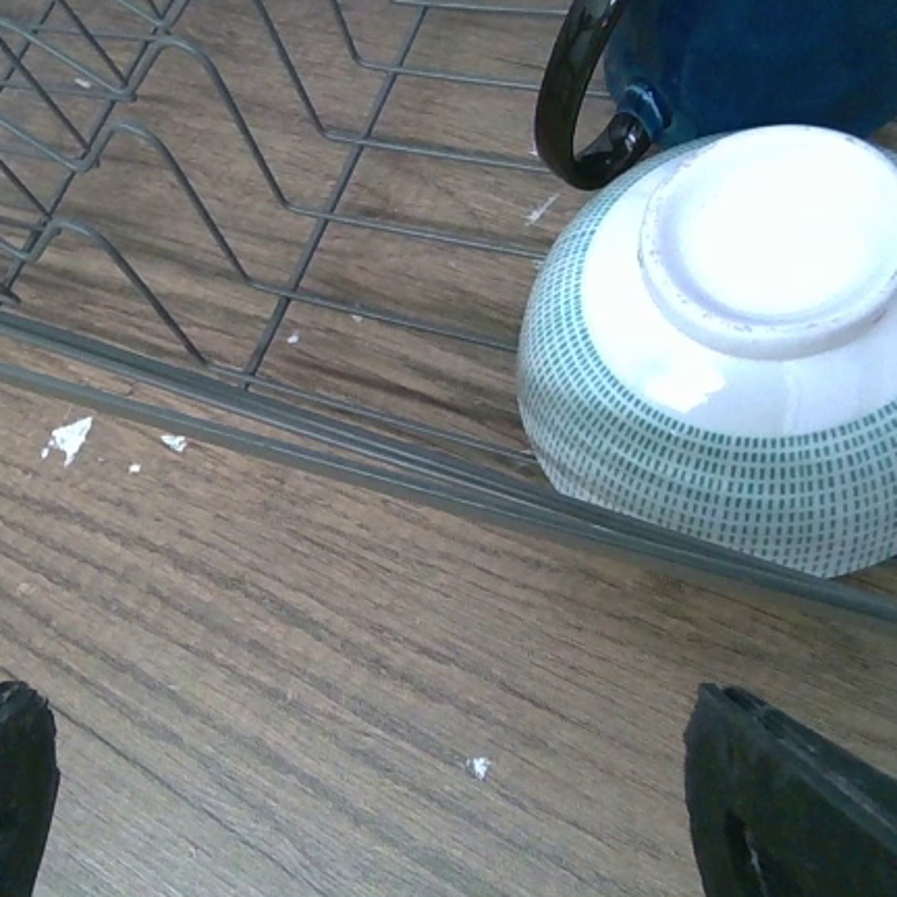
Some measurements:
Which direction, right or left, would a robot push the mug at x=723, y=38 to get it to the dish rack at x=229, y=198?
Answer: left
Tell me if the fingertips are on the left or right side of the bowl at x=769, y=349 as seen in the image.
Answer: left
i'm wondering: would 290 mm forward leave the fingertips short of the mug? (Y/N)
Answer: N
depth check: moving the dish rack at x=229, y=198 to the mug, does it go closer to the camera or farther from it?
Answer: closer
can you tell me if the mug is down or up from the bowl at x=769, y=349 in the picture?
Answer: up
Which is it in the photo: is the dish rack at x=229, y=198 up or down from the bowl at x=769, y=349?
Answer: up
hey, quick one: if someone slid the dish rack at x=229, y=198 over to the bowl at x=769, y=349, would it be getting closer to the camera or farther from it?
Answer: closer
